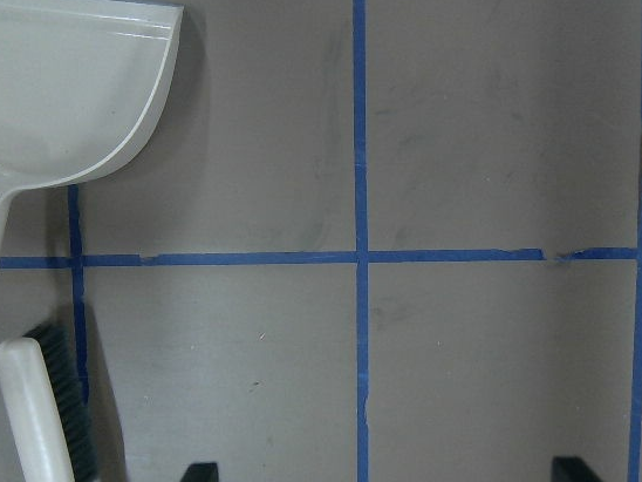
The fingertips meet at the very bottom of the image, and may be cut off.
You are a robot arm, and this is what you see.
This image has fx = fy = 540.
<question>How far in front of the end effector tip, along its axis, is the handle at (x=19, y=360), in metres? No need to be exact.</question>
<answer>about 0.25 m</answer>
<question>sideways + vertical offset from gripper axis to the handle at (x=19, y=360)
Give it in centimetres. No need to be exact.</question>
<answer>left 26 cm, down 3 cm</answer>
